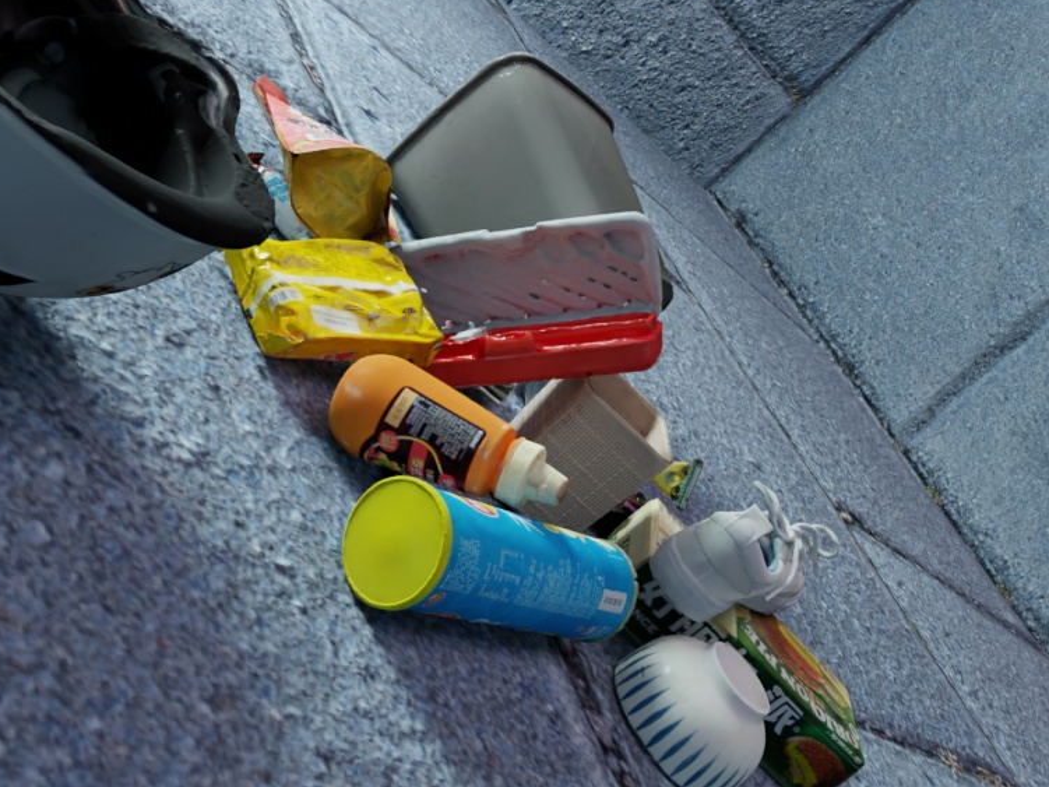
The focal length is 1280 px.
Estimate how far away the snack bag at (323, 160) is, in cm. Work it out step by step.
Edges: (263, 75), (315, 237)
True size across the line of sight ≈ 12.9 cm
Size in pixels = sqrt((315 - 263)^2 + (237 - 75)^2) = 170 px
Distance = focal length * true size / size in pixels = 1280 * 12.9 / 170 = 97.1 cm
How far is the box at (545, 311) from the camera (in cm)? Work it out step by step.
Edges: (427, 309), (665, 282)
True size across the line of sight ≈ 16.6 cm
Size in pixels = sqrt((665 - 427)^2 + (309 - 282)^2) = 240 px
Distance = focal length * true size / size in pixels = 1280 * 16.6 / 240 = 88.5 cm
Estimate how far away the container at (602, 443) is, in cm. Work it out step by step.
Edges: (511, 424), (666, 424)
True size across the line of sight ≈ 11.4 cm
Size in pixels = 666 - 511 = 155 px
Distance = focal length * true size / size in pixels = 1280 * 11.4 / 155 = 94.1 cm
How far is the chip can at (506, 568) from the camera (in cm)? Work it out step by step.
Edges: (342, 539), (636, 583)
True size across the line of sight ≈ 17.6 cm
Size in pixels = sqrt((636 - 342)^2 + (583 - 539)^2) = 297 px
Distance = focal length * true size / size in pixels = 1280 * 17.6 / 297 = 75.9 cm
